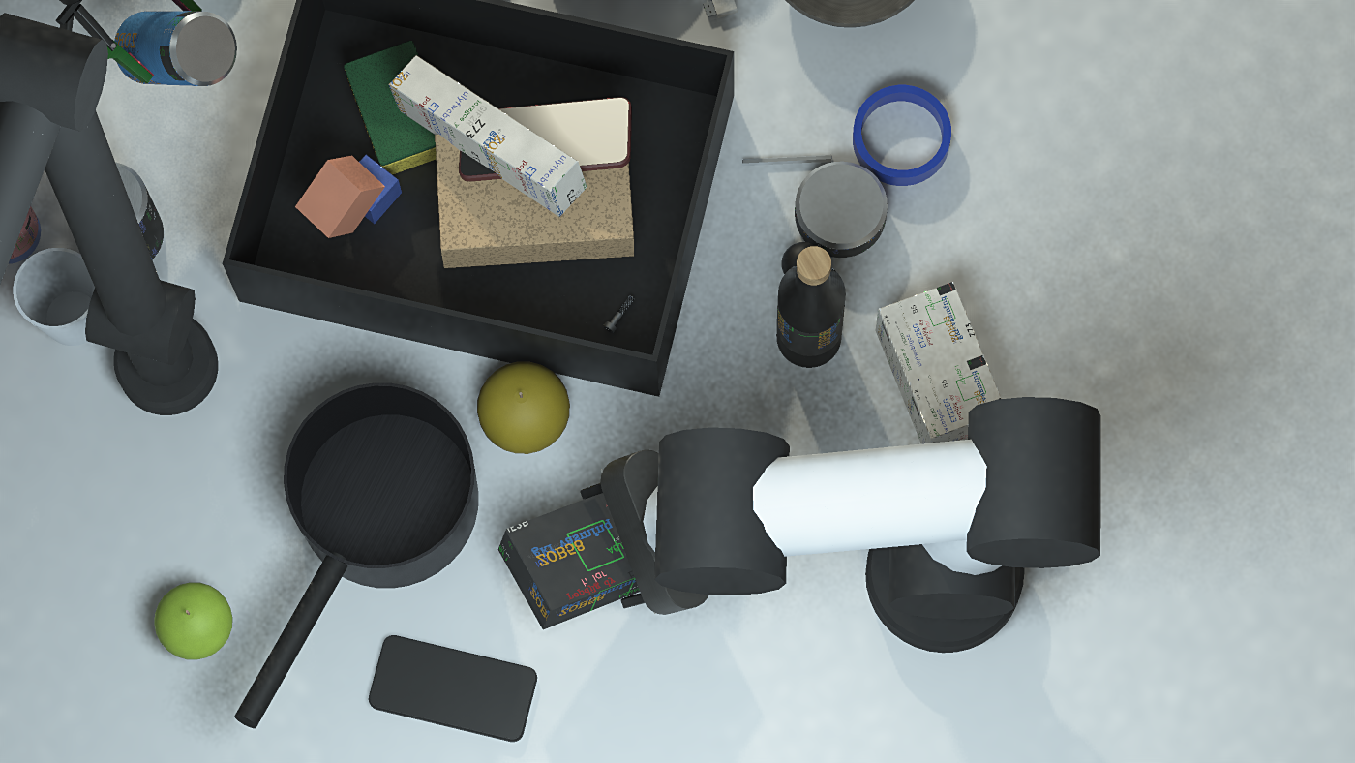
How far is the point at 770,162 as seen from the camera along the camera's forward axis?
11.612 feet

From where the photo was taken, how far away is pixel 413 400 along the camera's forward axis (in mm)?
3421

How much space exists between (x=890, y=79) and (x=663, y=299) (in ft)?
0.993

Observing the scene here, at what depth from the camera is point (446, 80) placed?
3429 mm

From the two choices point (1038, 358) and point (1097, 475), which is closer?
point (1097, 475)

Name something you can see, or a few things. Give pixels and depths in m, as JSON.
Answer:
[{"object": "sponge", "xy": [382, 110], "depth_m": 3.520}]

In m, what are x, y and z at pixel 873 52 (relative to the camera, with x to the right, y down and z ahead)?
(0.184, -0.309, 3.572)

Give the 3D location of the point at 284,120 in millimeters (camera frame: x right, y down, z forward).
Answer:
(-363, -241, 3510)

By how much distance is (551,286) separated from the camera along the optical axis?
3513mm

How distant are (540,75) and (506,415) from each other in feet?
1.171

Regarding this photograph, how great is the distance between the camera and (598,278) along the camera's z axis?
3.514 meters

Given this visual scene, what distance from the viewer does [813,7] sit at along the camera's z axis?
3.567m

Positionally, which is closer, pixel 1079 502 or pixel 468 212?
pixel 1079 502

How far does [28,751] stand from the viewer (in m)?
3.409

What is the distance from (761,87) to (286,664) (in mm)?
716

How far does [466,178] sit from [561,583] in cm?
38.5

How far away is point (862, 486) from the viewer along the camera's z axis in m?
3.076
